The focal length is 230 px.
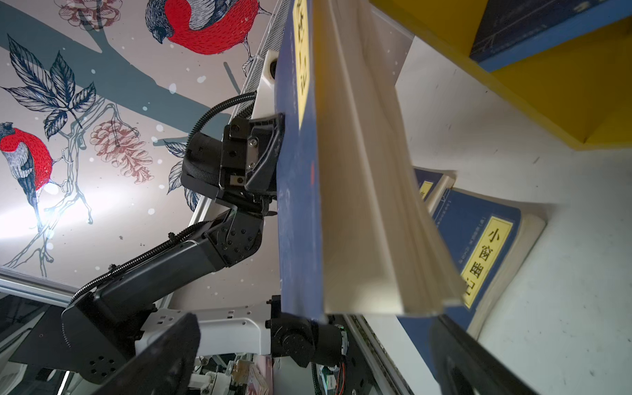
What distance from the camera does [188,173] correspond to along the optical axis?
0.296 m

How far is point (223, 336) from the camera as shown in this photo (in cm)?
36.2

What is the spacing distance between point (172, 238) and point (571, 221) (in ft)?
1.458

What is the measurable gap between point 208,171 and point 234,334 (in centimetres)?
23.9

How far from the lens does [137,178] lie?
24.23 inches

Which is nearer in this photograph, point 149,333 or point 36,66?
point 149,333

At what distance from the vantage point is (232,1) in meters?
0.604

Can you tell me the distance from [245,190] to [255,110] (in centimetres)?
8.4

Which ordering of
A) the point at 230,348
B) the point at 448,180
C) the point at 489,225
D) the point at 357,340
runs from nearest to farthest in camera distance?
the point at 489,225 → the point at 448,180 → the point at 230,348 → the point at 357,340

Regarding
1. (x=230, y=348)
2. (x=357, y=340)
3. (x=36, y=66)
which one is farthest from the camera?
(x=36, y=66)

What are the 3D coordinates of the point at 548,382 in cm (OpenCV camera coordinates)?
(18.2, 13.5, 18.7)

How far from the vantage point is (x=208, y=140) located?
0.299m

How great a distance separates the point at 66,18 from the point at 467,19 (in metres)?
0.839

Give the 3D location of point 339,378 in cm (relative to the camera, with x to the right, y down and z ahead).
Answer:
(4.0, 28.4, 40.1)

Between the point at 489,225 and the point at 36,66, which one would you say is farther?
the point at 36,66

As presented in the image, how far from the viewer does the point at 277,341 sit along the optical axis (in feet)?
1.216

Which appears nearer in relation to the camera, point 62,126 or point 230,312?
point 230,312

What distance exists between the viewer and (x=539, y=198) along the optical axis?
0.235 m

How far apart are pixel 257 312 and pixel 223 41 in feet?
2.067

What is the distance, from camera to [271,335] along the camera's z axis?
36.6cm

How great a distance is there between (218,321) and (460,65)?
425mm

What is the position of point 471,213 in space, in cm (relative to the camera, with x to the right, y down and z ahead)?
(18.8, 1.8, 28.4)

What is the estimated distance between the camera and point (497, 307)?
23.7 centimetres
